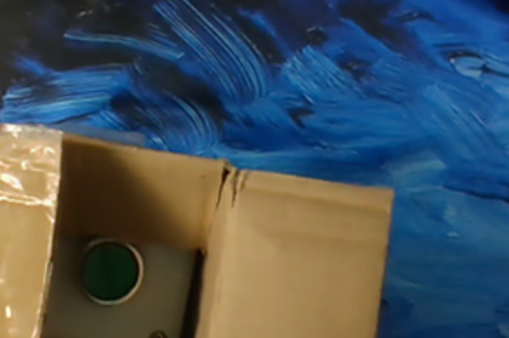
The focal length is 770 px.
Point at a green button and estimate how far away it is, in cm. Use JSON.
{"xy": [110, 265], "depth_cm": 32.3}
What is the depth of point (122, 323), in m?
0.327
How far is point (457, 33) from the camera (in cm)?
41.8
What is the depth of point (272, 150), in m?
0.411
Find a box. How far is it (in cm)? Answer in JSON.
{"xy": [13, 185], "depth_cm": 26.3}
